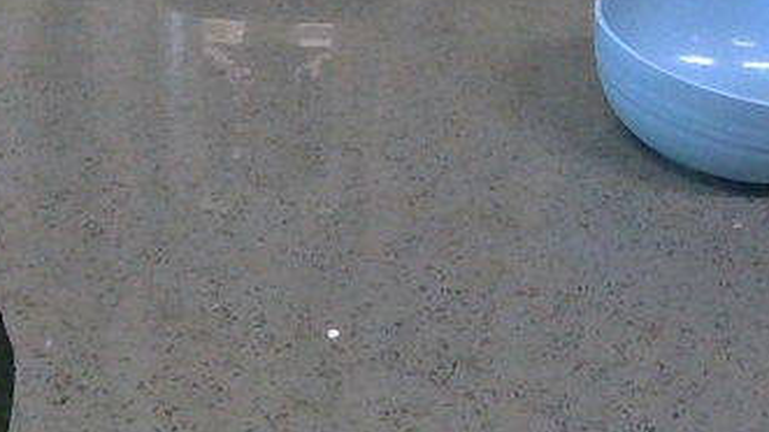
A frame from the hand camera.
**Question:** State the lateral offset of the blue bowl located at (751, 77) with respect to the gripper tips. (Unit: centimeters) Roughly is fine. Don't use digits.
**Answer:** Right twenty centimetres.

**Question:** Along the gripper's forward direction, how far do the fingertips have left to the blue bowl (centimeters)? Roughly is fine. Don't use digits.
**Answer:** Thirty-two centimetres.

